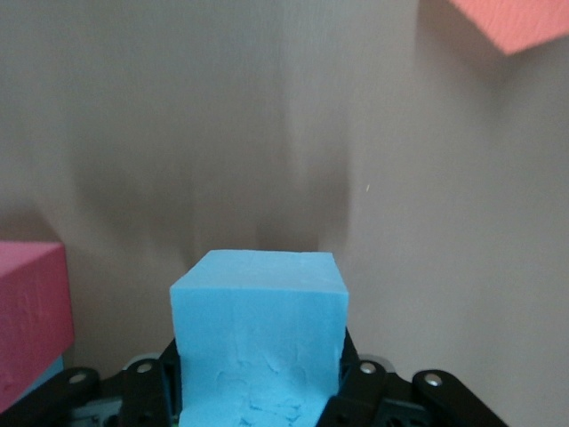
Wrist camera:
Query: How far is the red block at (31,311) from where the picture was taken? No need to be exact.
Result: I'd estimate 16 cm.
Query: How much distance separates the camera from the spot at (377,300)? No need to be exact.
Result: About 20 cm from the camera.
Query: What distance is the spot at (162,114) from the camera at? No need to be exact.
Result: It's about 18 cm away.
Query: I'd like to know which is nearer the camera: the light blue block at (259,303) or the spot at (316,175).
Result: I'd say the light blue block at (259,303).
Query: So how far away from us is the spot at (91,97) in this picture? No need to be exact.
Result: Approximately 17 cm.
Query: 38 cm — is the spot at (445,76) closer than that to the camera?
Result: Yes
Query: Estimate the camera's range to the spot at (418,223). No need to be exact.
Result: Approximately 20 cm.
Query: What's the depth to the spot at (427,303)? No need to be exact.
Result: It's about 21 cm away.
